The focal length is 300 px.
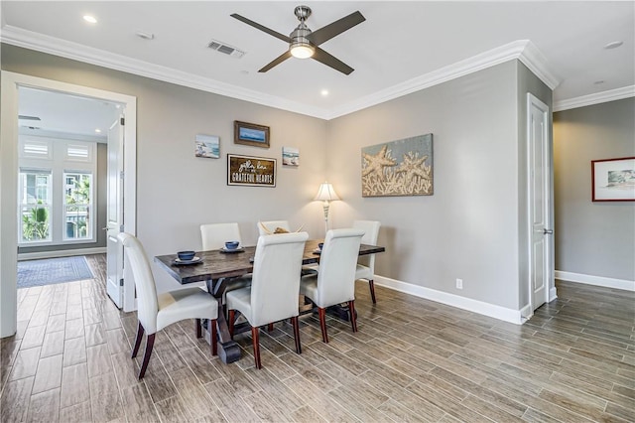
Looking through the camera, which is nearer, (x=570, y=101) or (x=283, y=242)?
(x=283, y=242)

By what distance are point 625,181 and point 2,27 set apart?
7.50m

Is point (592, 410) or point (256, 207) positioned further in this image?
point (256, 207)

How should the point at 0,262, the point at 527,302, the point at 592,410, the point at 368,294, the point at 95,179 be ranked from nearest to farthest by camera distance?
the point at 592,410
the point at 0,262
the point at 527,302
the point at 368,294
the point at 95,179

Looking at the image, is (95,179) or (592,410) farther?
(95,179)

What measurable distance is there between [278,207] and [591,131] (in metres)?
4.93

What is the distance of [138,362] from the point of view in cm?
235

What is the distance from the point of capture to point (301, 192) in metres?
5.11

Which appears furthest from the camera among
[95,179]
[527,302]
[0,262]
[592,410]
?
[95,179]

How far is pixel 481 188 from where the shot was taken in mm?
3422

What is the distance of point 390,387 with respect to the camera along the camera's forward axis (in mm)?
2057

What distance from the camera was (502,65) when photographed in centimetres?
321

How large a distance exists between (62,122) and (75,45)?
13.6 feet

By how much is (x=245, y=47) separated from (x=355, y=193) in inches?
106

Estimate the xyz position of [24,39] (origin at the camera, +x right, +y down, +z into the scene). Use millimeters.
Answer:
(-2801, -1645, 2861)

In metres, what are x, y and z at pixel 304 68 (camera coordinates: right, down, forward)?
(-0.16, -1.74, 3.64)

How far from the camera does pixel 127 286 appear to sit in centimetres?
351

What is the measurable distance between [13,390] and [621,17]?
550cm

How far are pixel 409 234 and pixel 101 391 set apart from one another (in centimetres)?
360

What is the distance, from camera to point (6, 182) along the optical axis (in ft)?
9.09

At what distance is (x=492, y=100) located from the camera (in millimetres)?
3303

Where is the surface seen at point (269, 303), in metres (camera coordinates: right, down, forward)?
(-0.38, 0.73, 2.38)

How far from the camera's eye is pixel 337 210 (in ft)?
17.4
